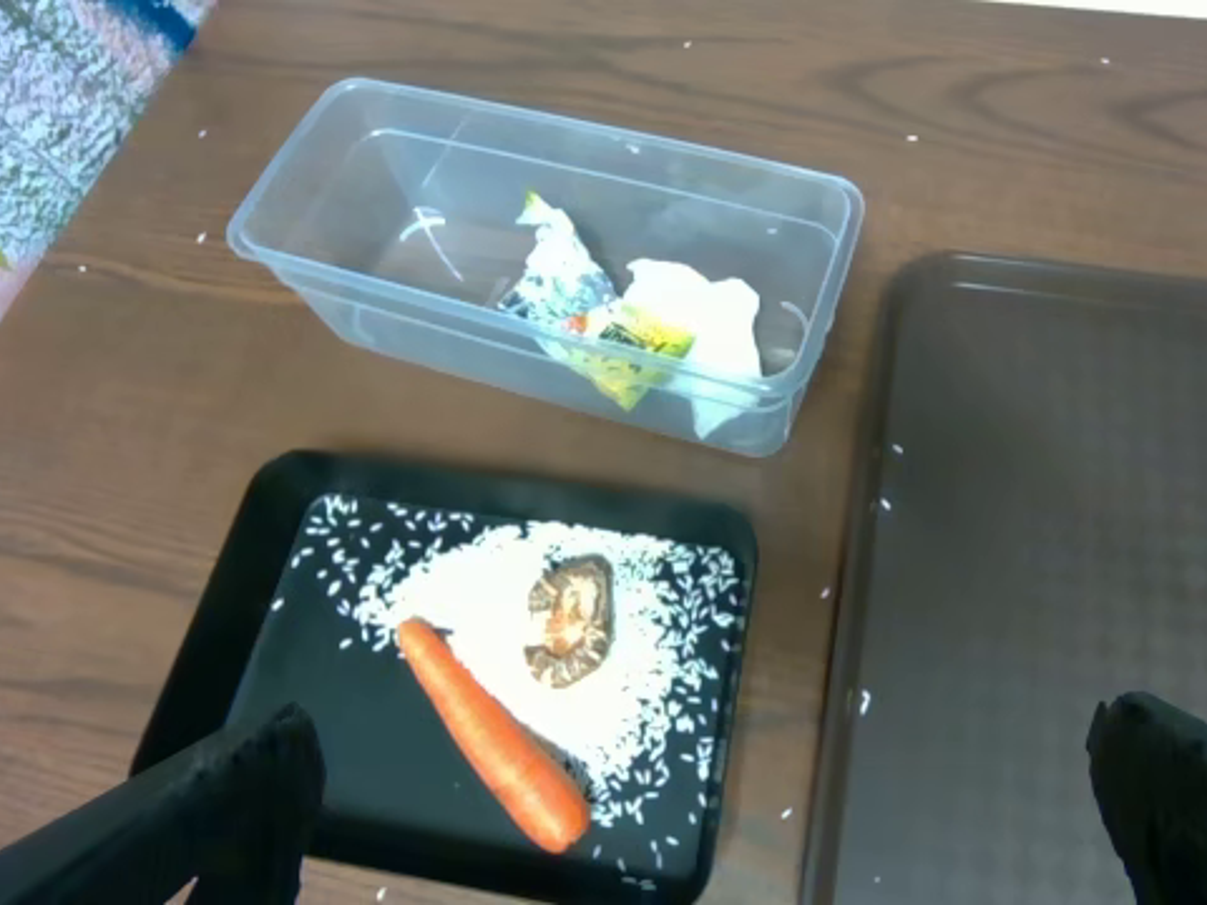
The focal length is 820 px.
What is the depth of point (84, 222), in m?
0.568
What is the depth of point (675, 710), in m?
0.398
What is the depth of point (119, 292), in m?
0.538
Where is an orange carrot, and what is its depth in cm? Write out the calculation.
Pixel: (526, 778)
Edges: (404, 624), (574, 840)
Apparent span = sqrt((574 - 404)^2 + (840 - 624)^2) = 275 px
Physical span: about 13.5 cm
Distance from the camera = focal length * physical span / apparent span = 820 * 13.5 / 275 = 40.3 cm
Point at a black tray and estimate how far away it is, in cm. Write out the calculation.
Pixel: (413, 820)
Edges: (186, 635), (730, 716)
Apparent span = sqrt((730 - 186)^2 + (716 - 635)^2) = 550 px
Physical span: about 27.1 cm
Distance from the camera = focal length * physical span / apparent span = 820 * 27.1 / 550 = 40.4 cm
